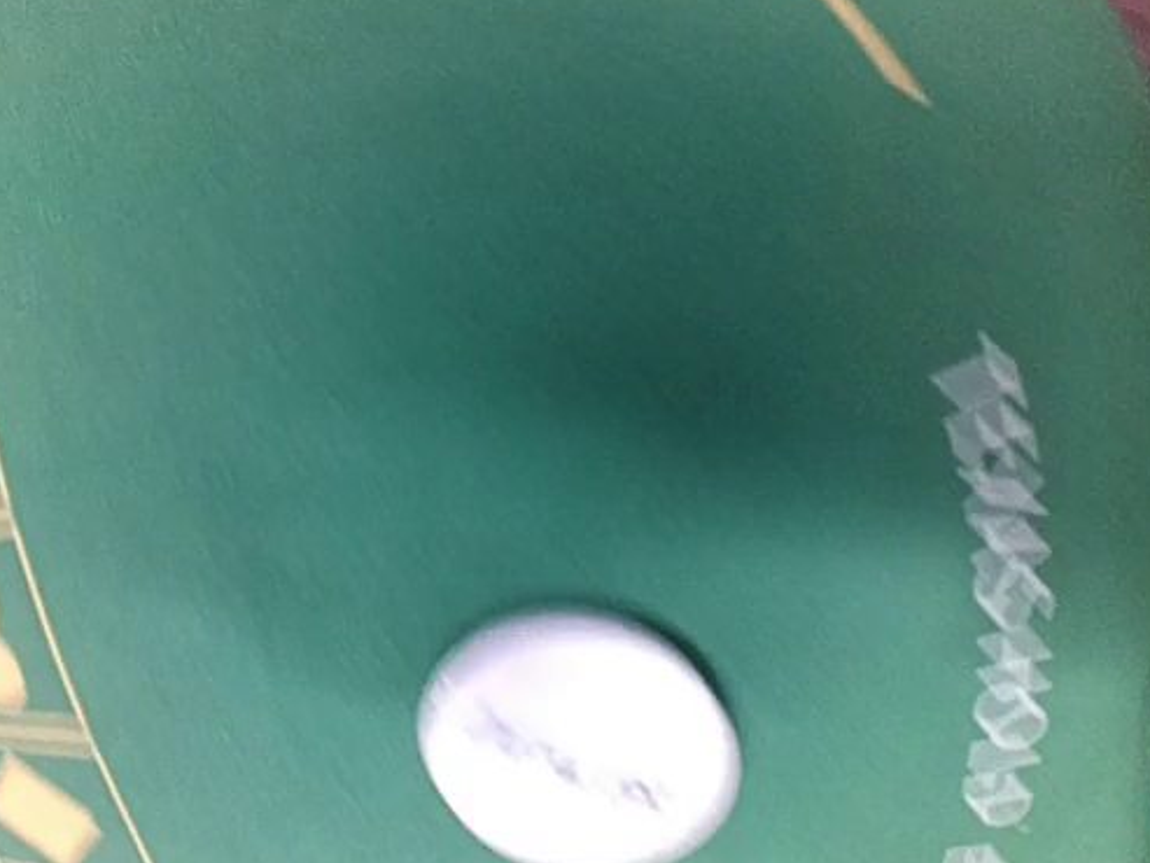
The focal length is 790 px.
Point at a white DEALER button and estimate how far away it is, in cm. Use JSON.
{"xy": [579, 742], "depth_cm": 12.0}
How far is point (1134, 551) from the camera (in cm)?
11.2
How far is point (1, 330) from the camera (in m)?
0.095
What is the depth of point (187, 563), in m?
0.110
